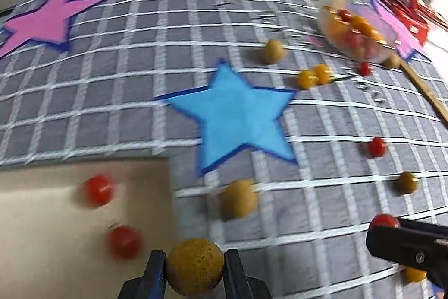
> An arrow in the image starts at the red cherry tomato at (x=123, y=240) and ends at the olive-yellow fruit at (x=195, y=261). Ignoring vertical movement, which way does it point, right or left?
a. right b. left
a. right
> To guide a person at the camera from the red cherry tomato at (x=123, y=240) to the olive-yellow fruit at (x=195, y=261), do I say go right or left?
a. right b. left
a. right
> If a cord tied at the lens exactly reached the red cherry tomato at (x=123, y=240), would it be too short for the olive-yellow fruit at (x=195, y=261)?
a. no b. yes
a. no
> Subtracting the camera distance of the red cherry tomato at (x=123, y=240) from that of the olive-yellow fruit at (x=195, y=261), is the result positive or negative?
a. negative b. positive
a. negative
